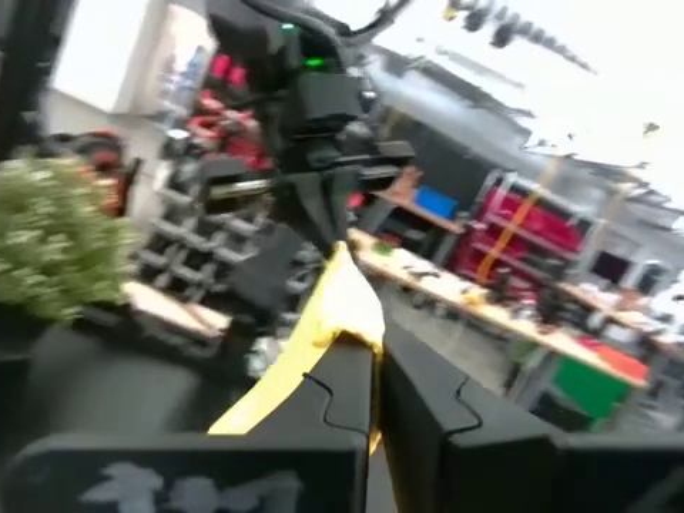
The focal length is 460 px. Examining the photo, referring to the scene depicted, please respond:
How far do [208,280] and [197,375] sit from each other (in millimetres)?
1696

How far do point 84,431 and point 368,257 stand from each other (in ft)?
6.396

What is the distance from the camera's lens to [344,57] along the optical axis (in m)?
0.397

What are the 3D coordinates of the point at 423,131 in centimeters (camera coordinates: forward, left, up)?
(477.3, -83.7, 127.9)

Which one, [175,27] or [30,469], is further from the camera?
[175,27]

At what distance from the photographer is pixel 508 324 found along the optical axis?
7.849 ft

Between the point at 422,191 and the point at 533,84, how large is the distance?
4.946 ft

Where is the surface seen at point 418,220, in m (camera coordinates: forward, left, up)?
(4.925, -0.803, 0.383)

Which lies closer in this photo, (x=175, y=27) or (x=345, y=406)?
(x=345, y=406)

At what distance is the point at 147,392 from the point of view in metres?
0.536

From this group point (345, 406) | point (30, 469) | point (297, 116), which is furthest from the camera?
point (297, 116)

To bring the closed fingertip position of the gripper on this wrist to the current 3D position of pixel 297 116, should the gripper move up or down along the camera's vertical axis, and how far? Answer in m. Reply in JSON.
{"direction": "up", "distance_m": 0.126}

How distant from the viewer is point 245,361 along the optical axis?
0.636 m

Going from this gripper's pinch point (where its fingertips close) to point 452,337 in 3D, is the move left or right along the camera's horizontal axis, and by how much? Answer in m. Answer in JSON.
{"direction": "right", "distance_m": 1.009}

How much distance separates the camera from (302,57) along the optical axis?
0.381 metres

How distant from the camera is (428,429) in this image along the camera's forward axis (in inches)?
2.57

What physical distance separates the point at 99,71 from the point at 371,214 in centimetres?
309.3

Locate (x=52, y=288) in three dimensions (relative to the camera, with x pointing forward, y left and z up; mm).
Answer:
(415, 269, -30)

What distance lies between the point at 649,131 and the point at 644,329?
211.9cm

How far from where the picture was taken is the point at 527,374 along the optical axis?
2.998 m

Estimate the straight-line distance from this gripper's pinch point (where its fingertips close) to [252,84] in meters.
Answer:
0.331

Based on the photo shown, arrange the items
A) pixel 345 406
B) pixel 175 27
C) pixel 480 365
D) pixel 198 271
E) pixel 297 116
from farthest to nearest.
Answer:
1. pixel 175 27
2. pixel 480 365
3. pixel 198 271
4. pixel 297 116
5. pixel 345 406

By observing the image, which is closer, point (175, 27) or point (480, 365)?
point (480, 365)

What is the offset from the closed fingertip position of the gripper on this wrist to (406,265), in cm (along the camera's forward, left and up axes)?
(237.1, -33.7, -3.1)

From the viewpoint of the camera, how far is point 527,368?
120.42 inches

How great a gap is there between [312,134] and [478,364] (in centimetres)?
385.4

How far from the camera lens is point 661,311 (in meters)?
3.284
